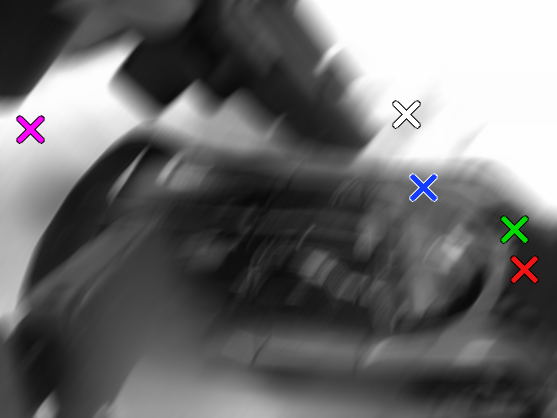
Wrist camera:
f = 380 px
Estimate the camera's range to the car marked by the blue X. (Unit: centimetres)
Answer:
11.3 centimetres
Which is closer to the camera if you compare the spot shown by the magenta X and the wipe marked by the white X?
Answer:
the wipe marked by the white X
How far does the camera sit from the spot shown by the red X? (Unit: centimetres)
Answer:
7.7 centimetres
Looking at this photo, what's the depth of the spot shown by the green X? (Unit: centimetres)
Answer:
10.1 centimetres
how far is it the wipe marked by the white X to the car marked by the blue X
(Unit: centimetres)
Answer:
2.6 centimetres
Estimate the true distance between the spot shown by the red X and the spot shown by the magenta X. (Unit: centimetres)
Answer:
22.1 centimetres
